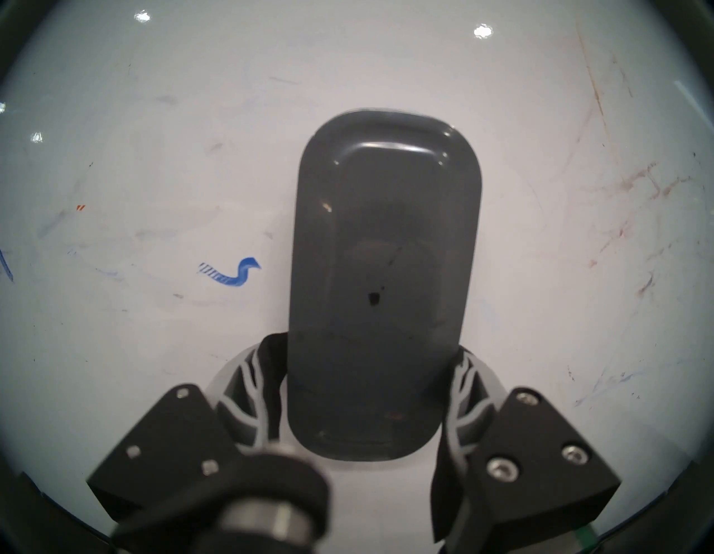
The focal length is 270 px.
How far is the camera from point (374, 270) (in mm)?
91

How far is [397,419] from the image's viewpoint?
9.8cm

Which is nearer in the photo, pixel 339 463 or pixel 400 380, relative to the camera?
pixel 400 380

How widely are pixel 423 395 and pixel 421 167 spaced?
3.14 inches

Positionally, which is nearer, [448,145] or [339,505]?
[448,145]

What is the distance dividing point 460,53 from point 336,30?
1.93 inches

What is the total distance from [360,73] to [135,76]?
0.09 metres

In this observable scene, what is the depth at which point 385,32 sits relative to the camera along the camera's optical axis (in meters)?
0.09

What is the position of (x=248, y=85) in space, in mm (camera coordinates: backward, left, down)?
(-90, 38, -67)

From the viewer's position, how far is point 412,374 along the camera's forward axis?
96mm

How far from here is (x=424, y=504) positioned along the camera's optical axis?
0.14 m

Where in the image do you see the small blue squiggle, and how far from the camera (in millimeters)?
(232, 276), 102 millimeters

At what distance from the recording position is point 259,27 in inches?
3.35

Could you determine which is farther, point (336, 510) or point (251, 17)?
point (336, 510)

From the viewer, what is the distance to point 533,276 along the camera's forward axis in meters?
0.12

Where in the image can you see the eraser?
(382, 277)

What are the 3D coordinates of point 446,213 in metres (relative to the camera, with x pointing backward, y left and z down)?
(-0.089, -0.031, -0.019)

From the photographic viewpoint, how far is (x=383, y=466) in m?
0.13

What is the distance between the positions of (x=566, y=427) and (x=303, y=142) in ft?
0.39
